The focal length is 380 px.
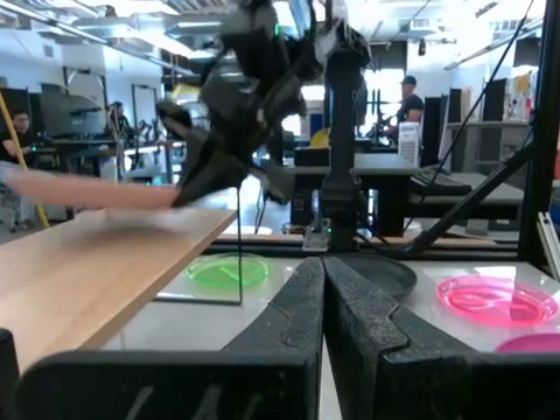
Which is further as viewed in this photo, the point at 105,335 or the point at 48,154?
the point at 48,154

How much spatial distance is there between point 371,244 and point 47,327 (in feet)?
2.205

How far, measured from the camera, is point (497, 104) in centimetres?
355.9

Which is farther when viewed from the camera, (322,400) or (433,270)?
(433,270)

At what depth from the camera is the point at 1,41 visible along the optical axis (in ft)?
14.968

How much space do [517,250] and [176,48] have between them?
503.1 cm

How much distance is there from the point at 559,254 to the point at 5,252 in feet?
2.595

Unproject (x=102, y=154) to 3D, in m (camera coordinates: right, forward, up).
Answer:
(-1.913, 4.092, 0.596)

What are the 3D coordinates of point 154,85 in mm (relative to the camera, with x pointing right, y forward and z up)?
(-1625, 4928, 1611)

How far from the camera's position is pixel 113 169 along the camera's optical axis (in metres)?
4.241

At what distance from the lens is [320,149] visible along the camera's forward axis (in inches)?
45.51

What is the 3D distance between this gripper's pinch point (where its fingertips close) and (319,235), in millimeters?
734

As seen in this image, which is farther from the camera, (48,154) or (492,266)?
(48,154)

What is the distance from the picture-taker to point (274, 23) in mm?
406

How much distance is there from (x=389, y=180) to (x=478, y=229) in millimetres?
263

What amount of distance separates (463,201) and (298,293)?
0.757m

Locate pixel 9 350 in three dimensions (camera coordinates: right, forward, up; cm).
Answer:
(-13.2, 18.5, -6.9)

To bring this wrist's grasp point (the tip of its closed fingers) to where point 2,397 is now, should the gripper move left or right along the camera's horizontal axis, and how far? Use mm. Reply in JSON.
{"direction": "left", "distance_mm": 137}

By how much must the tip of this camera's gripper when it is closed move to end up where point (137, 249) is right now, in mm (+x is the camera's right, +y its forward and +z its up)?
(-151, 259, -18)

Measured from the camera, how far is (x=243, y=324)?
51.3 cm

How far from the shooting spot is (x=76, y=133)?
3900 mm

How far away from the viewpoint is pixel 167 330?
1.653 feet

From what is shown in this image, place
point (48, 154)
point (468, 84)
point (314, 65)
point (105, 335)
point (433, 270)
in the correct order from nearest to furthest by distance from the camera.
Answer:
1. point (105, 335)
2. point (314, 65)
3. point (433, 270)
4. point (48, 154)
5. point (468, 84)

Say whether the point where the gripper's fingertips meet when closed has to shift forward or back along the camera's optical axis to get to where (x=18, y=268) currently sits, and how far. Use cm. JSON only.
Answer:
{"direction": "forward", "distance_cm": 20.3}

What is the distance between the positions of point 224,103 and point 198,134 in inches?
2.07

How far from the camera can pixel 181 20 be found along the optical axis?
4.780m

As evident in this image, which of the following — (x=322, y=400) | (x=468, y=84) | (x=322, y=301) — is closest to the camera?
(x=322, y=301)
